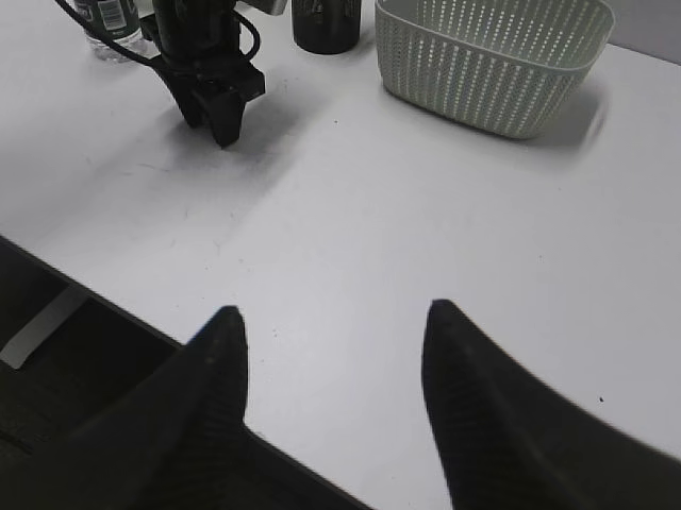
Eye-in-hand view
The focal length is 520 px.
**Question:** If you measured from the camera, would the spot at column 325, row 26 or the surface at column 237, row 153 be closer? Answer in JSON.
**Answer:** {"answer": "surface at column 237, row 153"}

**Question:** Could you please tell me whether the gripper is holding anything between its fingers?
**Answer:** No, nothing is held.

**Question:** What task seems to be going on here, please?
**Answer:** The gripper seems to be open over a white table, perhaps about to reach for something on it.

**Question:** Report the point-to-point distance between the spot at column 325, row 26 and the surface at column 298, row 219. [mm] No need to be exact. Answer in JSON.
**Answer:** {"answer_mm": 250}

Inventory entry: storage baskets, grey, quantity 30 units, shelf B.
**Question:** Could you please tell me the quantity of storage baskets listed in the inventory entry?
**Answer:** The entry lists 30 units of storage baskets.

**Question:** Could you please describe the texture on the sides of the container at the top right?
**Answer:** A woven, basket-like texture

